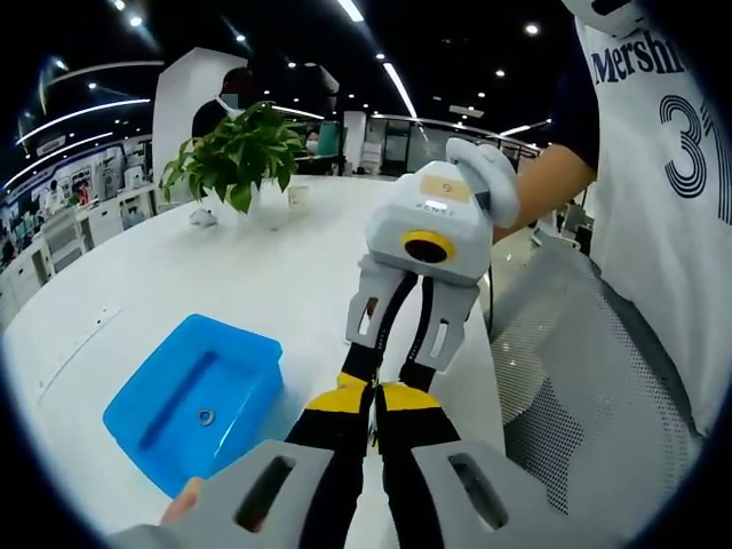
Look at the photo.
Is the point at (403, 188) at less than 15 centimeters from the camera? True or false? true
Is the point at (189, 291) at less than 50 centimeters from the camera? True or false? true
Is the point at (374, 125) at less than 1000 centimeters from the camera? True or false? true
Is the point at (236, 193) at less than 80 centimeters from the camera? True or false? true
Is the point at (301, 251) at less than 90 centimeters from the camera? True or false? true
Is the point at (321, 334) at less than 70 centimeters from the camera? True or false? true
